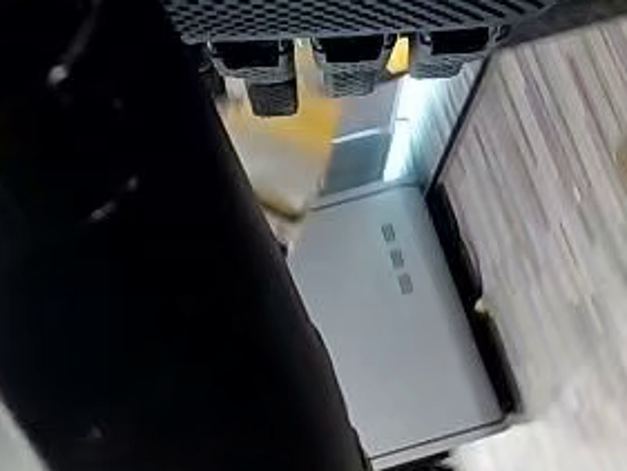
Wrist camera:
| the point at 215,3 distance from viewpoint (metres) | 0.077 |
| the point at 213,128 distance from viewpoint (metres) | 0.065 |
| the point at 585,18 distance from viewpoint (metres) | 0.659 |
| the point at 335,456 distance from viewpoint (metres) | 0.082 |
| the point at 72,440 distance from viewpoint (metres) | 0.067 |
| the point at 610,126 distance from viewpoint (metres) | 1.399 |
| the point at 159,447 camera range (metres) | 0.069 |
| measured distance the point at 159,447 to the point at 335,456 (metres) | 0.024 |
